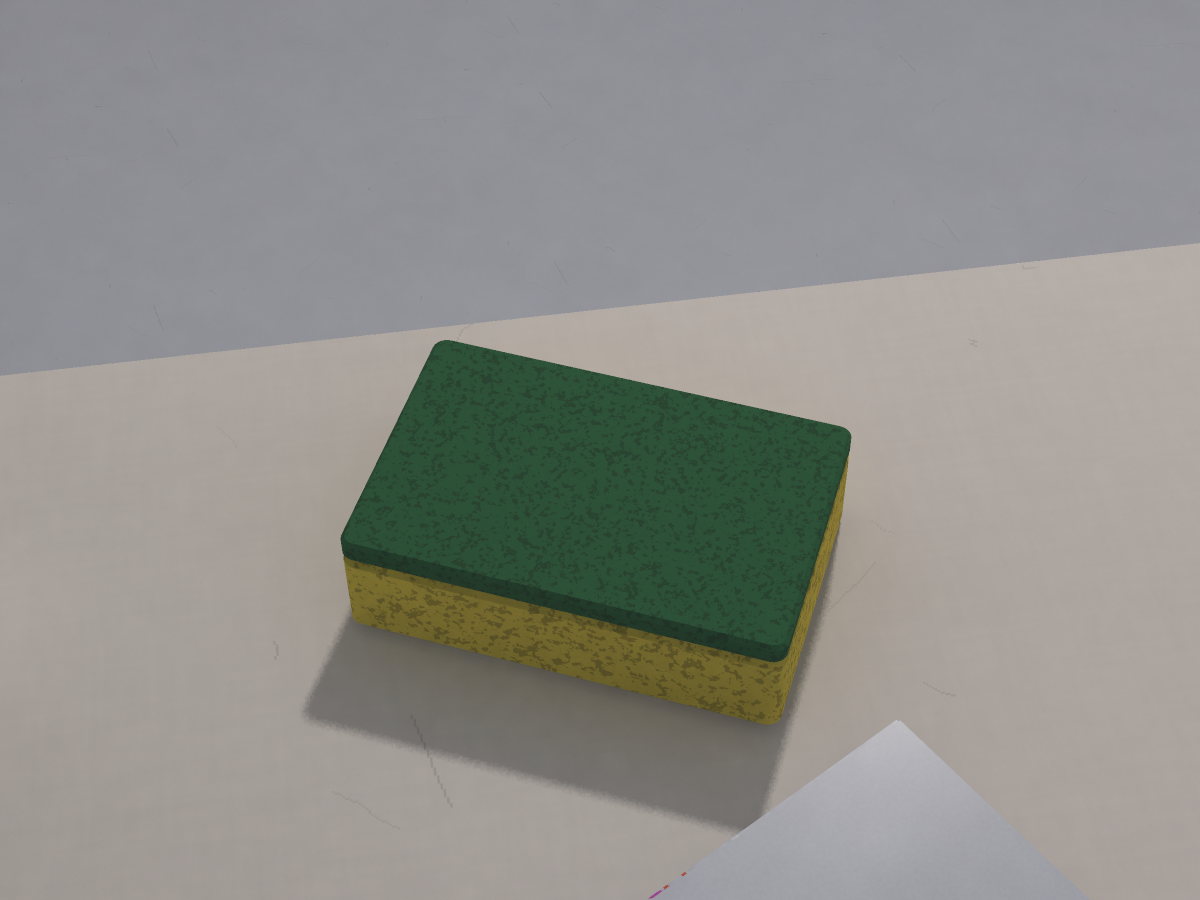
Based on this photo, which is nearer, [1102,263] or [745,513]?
[745,513]

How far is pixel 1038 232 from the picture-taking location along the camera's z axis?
1570 millimetres

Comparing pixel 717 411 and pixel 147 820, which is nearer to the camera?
pixel 147 820

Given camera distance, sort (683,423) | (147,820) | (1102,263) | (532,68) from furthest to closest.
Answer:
1. (532,68)
2. (1102,263)
3. (683,423)
4. (147,820)

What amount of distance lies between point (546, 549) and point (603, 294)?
1048 millimetres

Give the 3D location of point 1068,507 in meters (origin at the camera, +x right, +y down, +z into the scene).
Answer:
(0.116, 0.014, 0.540)

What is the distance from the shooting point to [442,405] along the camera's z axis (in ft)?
1.71

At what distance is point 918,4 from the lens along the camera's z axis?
1.74m

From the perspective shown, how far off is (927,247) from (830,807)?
3.697 feet

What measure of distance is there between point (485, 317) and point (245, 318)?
0.549 ft

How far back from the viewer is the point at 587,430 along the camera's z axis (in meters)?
0.52

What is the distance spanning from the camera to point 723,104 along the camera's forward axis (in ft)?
5.46

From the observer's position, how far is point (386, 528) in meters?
0.50

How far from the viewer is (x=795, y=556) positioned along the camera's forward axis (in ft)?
1.61

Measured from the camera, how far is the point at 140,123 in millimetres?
1654

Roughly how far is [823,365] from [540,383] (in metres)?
0.09

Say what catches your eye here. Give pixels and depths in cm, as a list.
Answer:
- sponge (600, 529): 49.6 cm

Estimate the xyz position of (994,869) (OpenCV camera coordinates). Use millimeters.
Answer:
(83, 89, 461)
